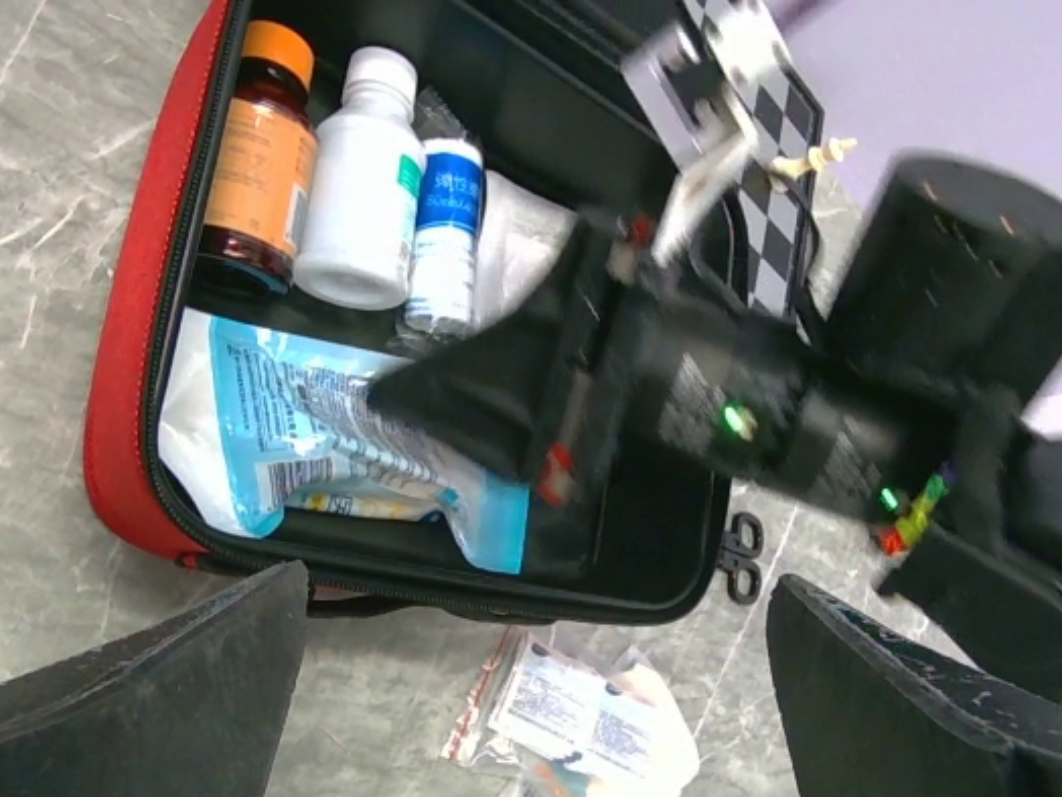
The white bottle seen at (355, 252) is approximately 4.0cm in width.
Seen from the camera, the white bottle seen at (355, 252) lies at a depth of 30.3cm.
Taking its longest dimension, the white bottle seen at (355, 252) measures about 10.6cm.
